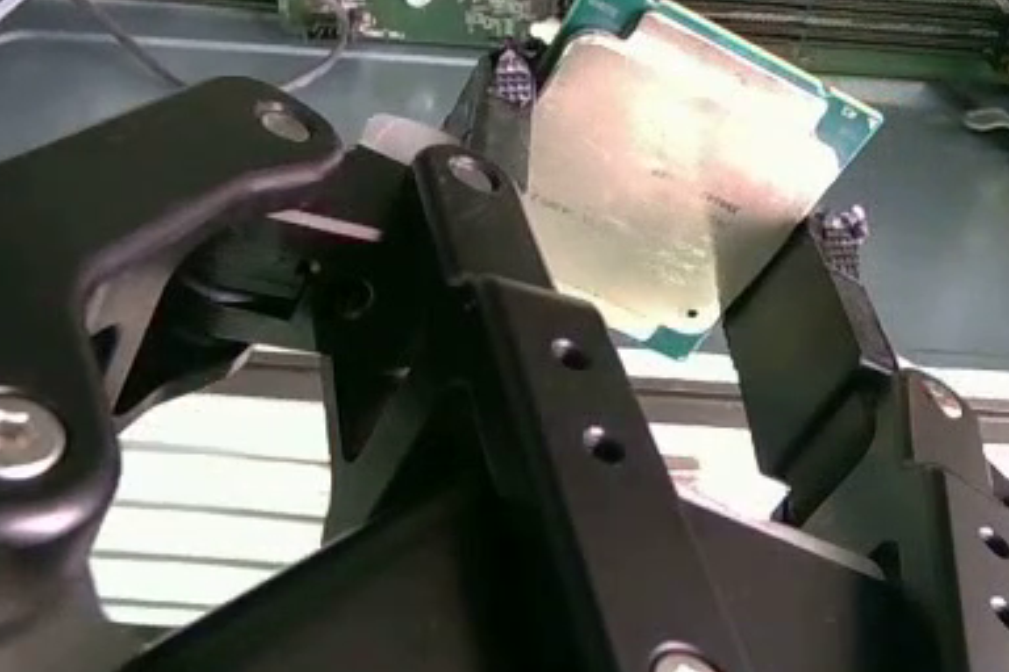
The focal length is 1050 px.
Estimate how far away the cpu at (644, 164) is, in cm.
15.5
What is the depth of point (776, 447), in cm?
13.9
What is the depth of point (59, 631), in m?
0.062
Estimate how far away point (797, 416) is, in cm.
13.7
